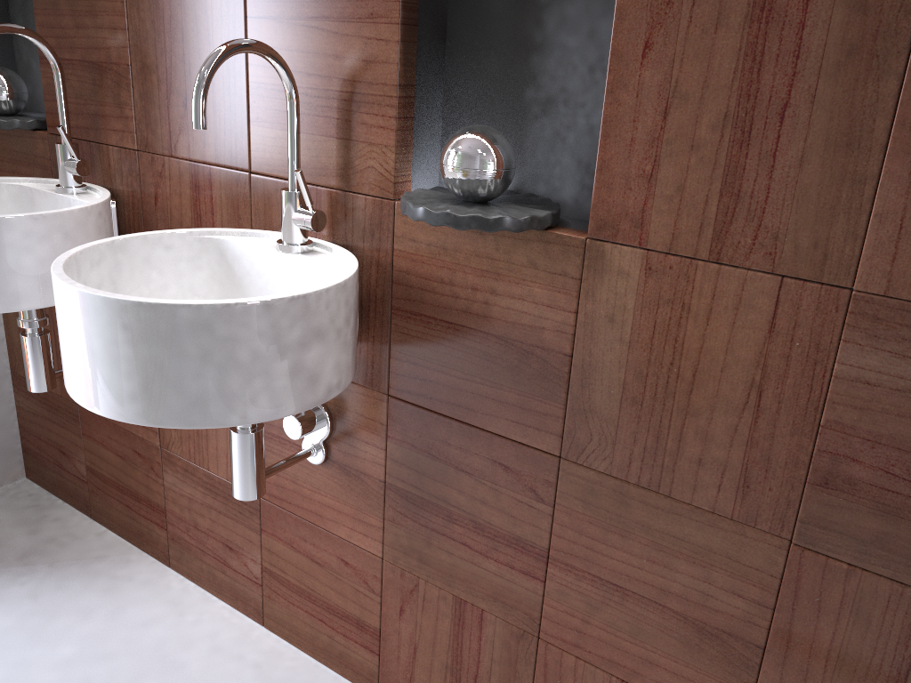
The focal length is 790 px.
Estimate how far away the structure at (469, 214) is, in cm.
109.4
